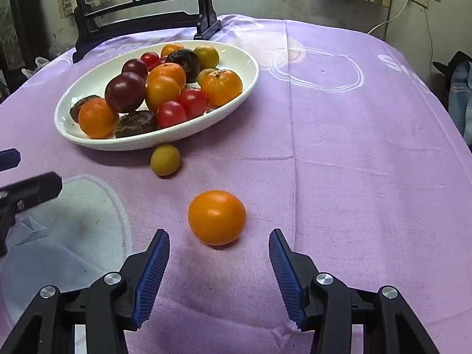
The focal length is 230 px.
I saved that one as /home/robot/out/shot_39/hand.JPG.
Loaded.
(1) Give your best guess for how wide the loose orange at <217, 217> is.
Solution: Approximately 1.4 inches
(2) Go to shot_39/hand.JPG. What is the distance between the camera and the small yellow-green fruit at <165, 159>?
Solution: Approximately 7.1 inches
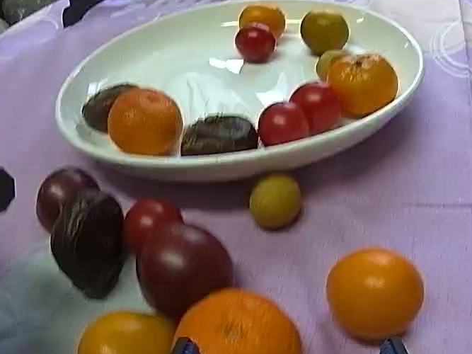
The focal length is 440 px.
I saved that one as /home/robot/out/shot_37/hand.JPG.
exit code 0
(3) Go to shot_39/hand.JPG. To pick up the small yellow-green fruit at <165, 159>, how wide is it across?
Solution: Approximately 1.1 inches
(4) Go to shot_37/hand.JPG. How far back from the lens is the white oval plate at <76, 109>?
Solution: Approximately 10.5 inches
